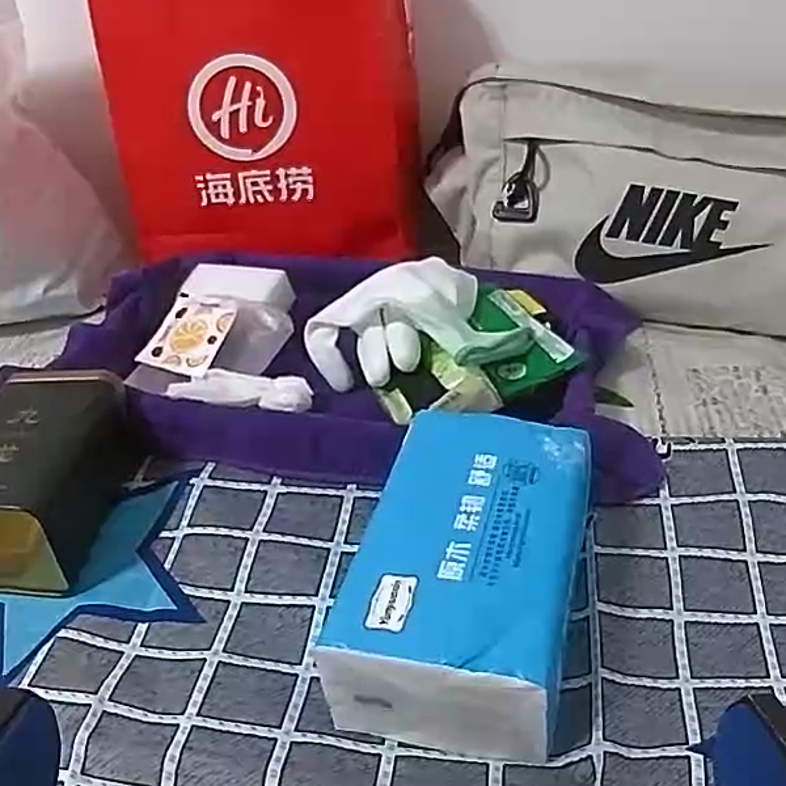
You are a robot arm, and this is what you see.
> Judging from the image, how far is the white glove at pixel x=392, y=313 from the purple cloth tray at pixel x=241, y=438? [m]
0.115
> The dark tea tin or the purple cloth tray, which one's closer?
dark tea tin
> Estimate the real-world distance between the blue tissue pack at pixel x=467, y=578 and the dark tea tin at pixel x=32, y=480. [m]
0.217
